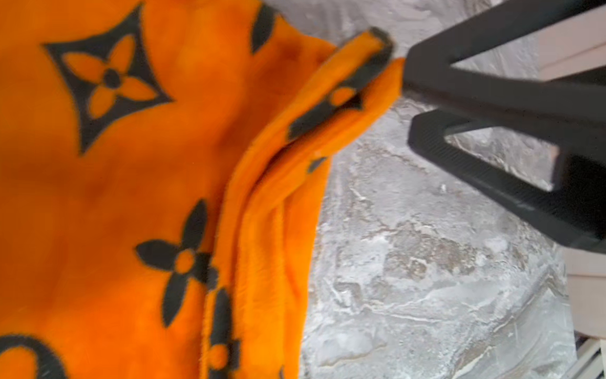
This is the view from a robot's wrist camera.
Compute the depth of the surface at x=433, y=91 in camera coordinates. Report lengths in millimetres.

122

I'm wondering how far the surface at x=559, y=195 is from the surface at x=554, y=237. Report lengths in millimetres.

15

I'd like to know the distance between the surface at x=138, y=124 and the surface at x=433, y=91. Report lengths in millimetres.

128

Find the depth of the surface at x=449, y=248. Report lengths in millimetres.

313

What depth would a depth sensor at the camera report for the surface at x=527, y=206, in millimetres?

147

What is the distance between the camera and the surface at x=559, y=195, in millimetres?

146

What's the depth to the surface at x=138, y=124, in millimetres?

165

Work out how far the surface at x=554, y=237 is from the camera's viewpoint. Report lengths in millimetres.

146

